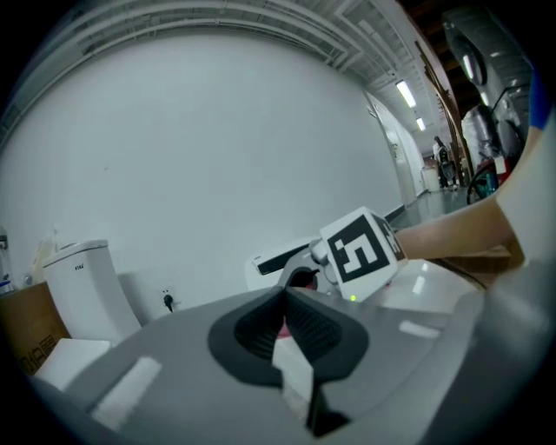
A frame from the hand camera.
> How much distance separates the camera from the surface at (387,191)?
123.0 cm
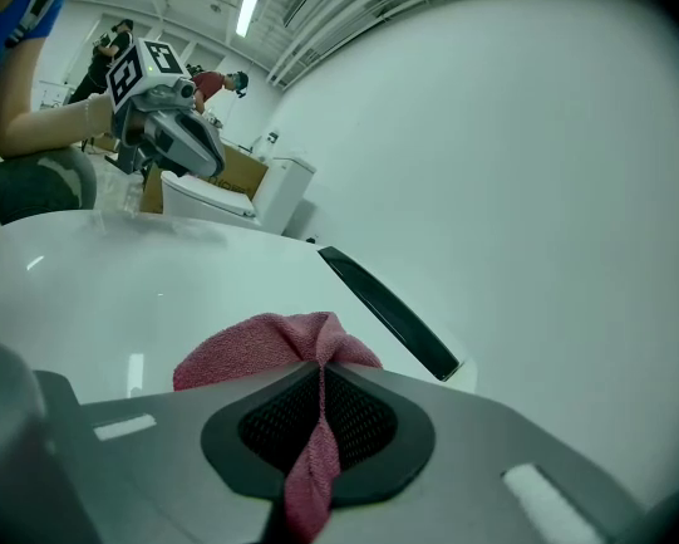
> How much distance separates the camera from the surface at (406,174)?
56.8 cm
